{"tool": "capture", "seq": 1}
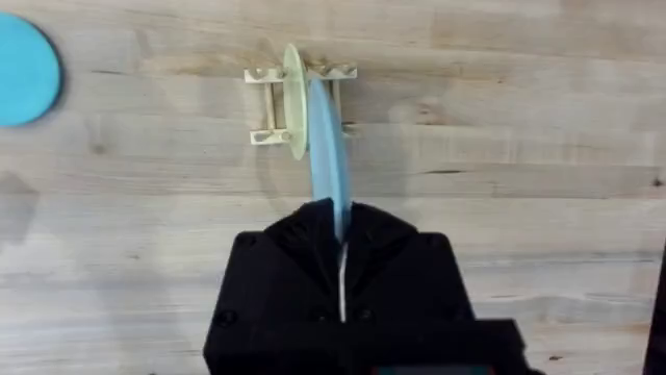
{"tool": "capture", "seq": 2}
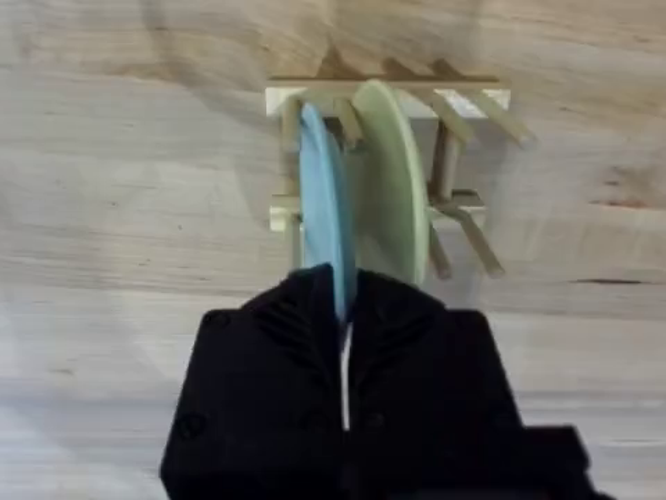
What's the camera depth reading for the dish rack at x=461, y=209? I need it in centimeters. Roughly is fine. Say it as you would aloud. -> thirty centimetres
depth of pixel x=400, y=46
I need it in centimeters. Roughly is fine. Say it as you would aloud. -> twenty-six centimetres
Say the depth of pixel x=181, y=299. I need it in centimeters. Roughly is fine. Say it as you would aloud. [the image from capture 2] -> thirty-three centimetres
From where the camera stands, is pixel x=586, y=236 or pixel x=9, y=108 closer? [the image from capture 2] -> pixel x=9, y=108
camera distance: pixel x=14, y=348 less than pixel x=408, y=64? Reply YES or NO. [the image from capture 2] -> NO
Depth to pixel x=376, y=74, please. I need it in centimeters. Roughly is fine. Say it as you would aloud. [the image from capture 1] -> forty-five centimetres
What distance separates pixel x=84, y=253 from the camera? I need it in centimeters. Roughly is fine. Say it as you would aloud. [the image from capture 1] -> forty-four centimetres
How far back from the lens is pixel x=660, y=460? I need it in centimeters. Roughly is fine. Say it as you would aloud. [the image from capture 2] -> forty-eight centimetres
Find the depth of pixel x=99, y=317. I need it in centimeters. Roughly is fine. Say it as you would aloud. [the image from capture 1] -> forty-five centimetres
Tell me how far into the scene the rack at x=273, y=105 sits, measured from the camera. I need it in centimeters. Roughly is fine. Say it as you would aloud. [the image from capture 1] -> forty-three centimetres
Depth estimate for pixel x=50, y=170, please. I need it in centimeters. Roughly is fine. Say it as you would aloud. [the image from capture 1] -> forty-two centimetres
